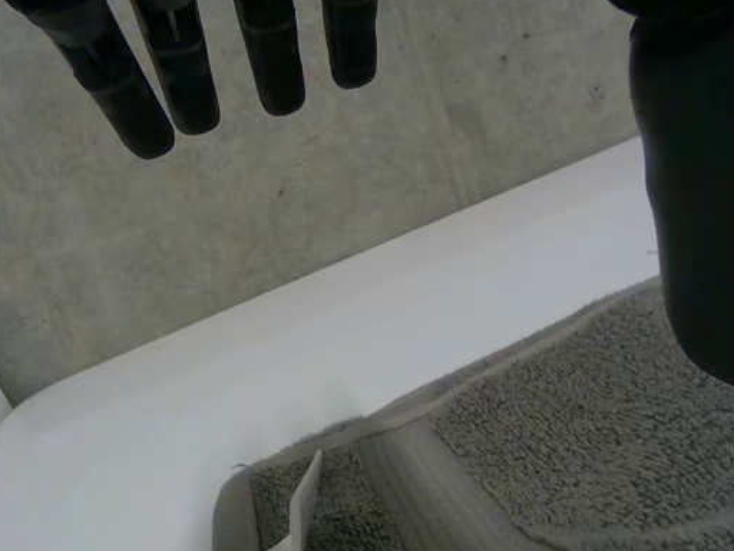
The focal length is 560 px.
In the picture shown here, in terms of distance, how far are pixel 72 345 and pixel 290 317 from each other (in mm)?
260

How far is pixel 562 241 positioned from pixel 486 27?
0.318m

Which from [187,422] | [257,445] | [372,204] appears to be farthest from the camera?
[372,204]

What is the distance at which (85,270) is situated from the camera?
59.7cm

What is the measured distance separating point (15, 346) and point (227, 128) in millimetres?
326

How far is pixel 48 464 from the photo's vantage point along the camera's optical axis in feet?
1.366

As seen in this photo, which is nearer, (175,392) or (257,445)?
(257,445)

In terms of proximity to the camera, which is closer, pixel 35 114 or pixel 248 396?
pixel 248 396

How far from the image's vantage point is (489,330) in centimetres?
37.9

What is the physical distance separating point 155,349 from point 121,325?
58mm

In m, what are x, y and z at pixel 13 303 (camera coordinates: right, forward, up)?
(-0.372, 0.585, -0.030)

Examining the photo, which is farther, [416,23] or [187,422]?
[416,23]

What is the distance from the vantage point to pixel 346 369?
0.397 m

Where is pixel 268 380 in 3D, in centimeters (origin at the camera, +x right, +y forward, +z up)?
(-7.4, 42.2, -7.9)

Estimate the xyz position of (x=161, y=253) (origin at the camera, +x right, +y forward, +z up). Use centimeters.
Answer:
(-22.6, 61.5, 2.4)

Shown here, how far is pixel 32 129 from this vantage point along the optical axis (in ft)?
1.829

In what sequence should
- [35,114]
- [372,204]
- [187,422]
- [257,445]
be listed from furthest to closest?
[372,204] > [35,114] > [187,422] > [257,445]

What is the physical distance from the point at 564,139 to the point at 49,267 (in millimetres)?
623

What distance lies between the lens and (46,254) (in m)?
0.584

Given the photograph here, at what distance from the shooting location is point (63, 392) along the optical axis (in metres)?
0.567

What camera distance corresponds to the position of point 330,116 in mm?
634

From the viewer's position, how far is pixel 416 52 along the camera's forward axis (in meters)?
0.645

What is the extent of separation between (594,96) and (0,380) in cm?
77.2
